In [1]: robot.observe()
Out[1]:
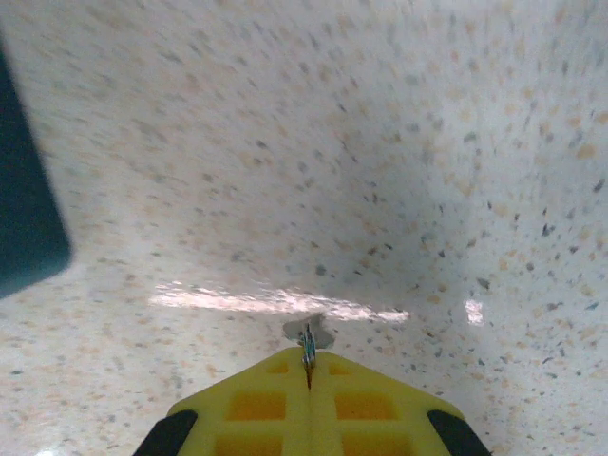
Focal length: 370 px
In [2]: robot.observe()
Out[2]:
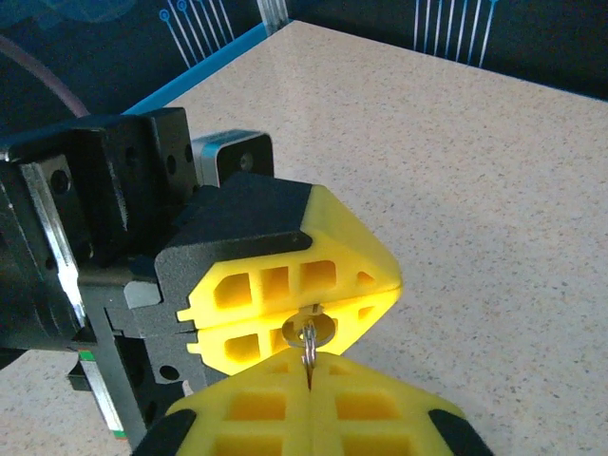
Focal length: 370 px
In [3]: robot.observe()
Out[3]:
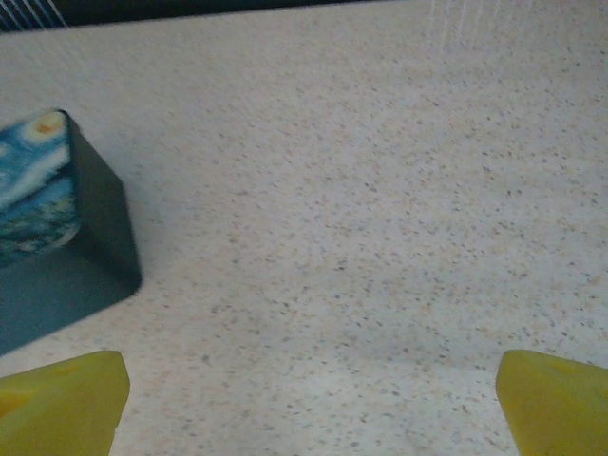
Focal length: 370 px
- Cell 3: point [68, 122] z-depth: 253 mm.
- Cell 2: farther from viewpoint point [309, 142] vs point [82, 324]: Point [309, 142].
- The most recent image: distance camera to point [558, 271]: 225 mm.
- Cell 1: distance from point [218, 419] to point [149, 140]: 93 mm.
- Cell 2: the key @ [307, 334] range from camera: 91 mm.
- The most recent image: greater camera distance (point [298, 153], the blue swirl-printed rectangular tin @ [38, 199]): Point [298, 153].
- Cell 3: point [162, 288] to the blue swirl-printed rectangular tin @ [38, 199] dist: 92 mm.
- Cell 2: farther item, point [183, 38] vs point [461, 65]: Point [183, 38].
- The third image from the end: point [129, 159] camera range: 124 mm.
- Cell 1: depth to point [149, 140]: 121 mm.
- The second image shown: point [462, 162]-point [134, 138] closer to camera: Point [134, 138].
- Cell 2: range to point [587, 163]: 383 mm.
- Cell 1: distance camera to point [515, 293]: 111 mm.
